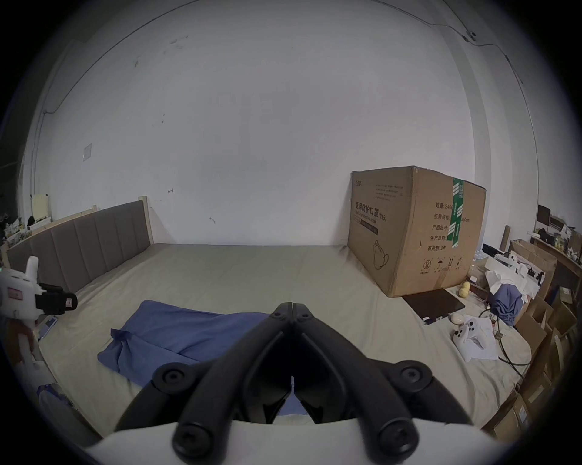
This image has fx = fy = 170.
Measured from the camera, pixel 317,253 is 100 centimeters away.
The distance of pixel 286,285 from pixel 351,209 is about 68 centimeters.
The camera depth at pixel 278,132 is 95 centimeters.
The segment joining pixel 278,132 and pixel 185,96 has a length of 77 centimeters.
In the comparison between pixel 286,285 and pixel 185,96, the closer to the camera is pixel 286,285.
